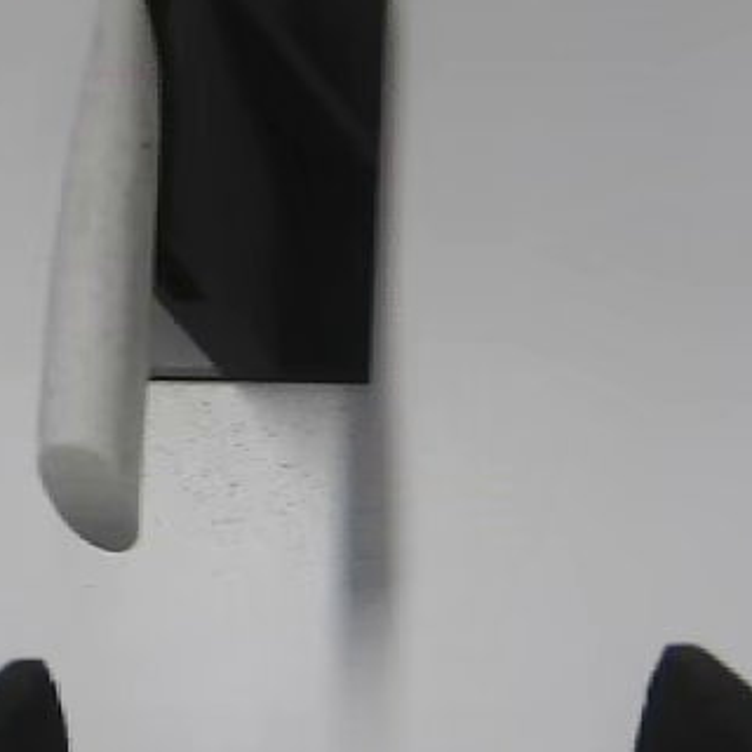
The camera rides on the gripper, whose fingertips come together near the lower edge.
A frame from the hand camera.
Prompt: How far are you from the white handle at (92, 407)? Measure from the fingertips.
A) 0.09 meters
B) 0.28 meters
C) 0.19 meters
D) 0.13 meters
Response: D

